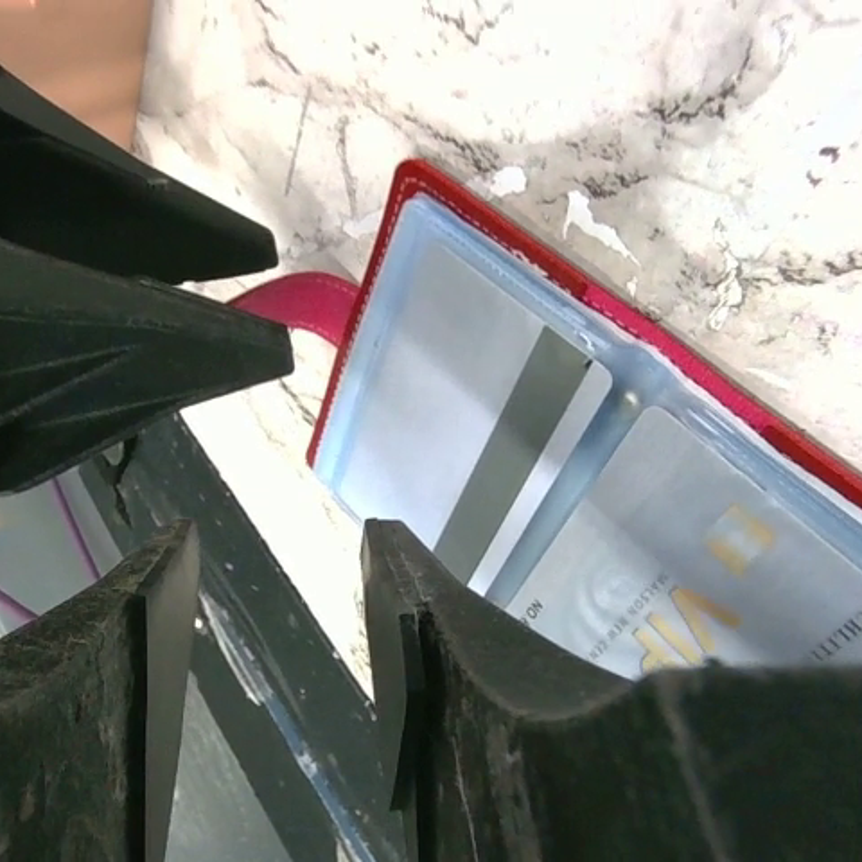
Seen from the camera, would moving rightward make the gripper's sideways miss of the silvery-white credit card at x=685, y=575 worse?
No

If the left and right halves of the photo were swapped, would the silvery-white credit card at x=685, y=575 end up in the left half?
Yes

